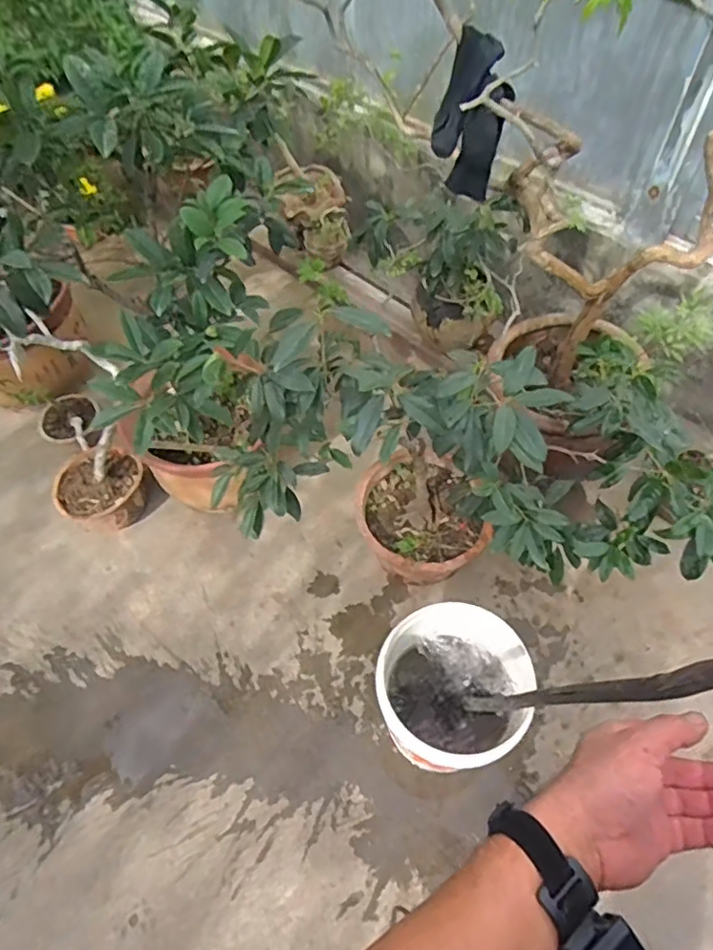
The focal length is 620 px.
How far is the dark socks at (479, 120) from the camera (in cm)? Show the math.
Edges: (496, 38), (451, 192)
Physical span ~ 23.8 cm
Span in pixels = sqrt((496 - 451)**2 + (192 - 38)**2) = 160 px
Distance = focal length * physical span / span in pixels = 620 * 23.8 / 160 = 92.2 cm
